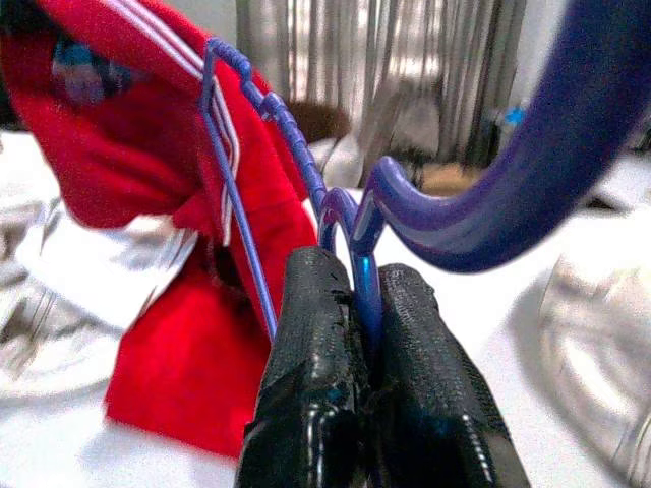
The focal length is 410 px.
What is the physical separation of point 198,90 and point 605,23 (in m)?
0.237

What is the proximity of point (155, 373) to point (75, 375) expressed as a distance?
0.079 m

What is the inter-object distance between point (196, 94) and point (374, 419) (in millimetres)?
232

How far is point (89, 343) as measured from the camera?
0.356 meters

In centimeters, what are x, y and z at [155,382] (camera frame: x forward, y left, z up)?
(30.5, 12.9, -10.8)

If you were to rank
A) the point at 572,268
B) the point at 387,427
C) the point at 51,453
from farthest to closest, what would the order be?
the point at 572,268
the point at 51,453
the point at 387,427

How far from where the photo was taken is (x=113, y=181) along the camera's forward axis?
0.289 meters

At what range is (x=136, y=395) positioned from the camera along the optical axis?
0.303 meters

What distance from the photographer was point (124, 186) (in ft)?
0.957

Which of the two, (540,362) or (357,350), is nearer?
(357,350)

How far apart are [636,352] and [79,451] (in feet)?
1.277

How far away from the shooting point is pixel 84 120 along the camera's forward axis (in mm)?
286

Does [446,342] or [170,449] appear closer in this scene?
[446,342]

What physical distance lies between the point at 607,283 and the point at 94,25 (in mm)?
386

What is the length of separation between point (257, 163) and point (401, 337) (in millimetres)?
212

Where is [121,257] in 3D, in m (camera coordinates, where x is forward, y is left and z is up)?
(0.361, 0.183, -0.017)

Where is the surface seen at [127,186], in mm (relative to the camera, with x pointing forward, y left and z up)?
(292, 144, 37)

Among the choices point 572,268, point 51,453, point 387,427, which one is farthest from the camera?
point 572,268

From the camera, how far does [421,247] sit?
0.056 metres

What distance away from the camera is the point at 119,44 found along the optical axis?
230 millimetres

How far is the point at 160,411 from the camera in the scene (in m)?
0.295

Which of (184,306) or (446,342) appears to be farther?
(184,306)

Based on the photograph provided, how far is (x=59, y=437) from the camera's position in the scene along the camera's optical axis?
0.288 m
